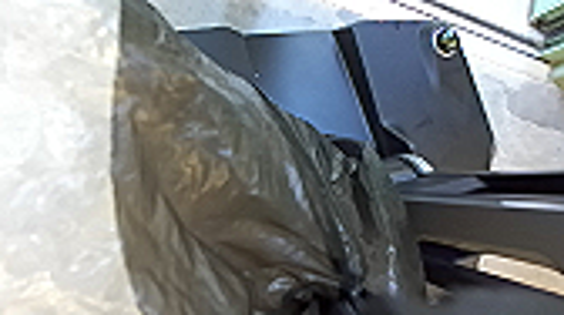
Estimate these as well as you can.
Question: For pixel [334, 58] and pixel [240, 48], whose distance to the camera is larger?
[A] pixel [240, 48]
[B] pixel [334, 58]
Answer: B

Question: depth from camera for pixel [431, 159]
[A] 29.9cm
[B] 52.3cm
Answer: B

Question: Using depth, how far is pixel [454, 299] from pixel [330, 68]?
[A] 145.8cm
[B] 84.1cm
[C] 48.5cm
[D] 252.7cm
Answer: C

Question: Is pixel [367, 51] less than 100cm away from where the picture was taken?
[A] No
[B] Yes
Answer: B

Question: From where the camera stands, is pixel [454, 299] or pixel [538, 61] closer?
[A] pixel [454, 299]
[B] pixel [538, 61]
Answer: A

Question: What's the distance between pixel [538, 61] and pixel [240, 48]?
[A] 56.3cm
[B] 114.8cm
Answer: B

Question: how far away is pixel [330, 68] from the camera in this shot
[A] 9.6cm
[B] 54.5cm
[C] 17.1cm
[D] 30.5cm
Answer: B

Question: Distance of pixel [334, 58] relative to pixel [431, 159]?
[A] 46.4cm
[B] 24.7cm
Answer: B

